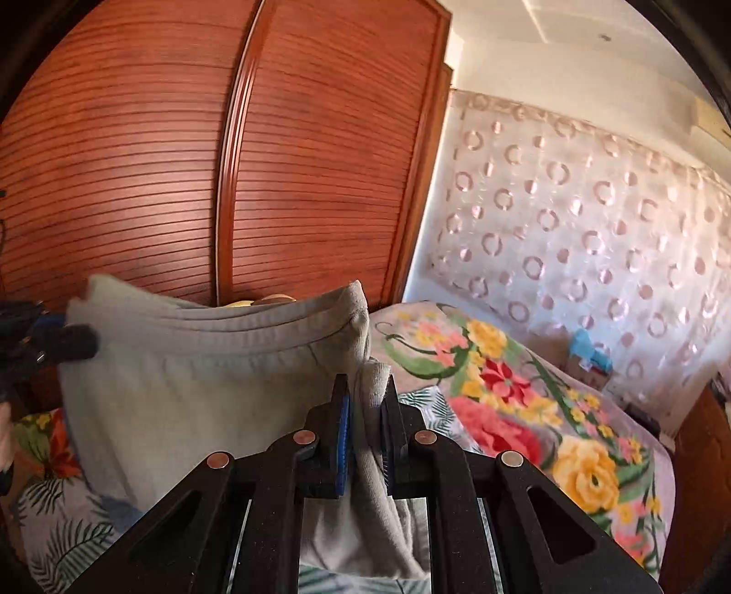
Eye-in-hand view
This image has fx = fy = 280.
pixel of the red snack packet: No red snack packet in this image.
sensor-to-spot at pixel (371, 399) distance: 10 cm.
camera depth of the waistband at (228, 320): 14 cm.
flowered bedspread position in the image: (525, 411)
